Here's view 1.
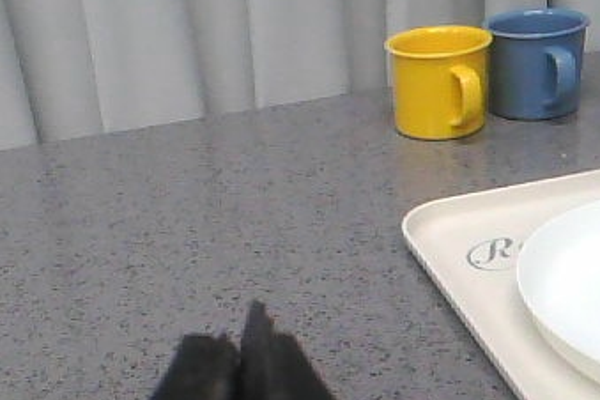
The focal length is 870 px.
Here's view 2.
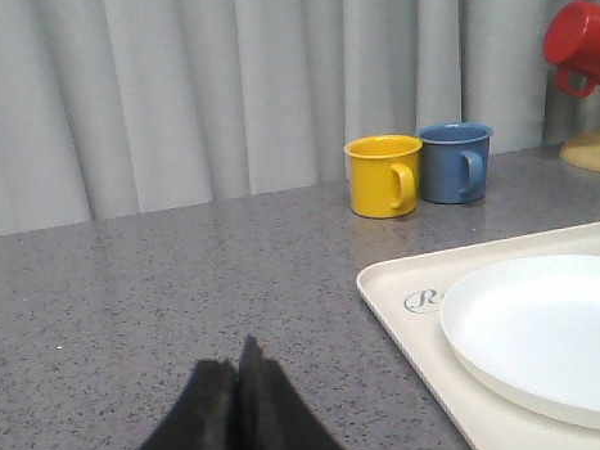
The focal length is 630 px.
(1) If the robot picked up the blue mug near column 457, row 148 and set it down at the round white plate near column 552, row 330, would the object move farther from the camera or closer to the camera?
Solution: Closer
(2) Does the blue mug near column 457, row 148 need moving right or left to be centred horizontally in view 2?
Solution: Left
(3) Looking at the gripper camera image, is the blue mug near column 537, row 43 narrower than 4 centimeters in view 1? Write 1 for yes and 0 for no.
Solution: 0
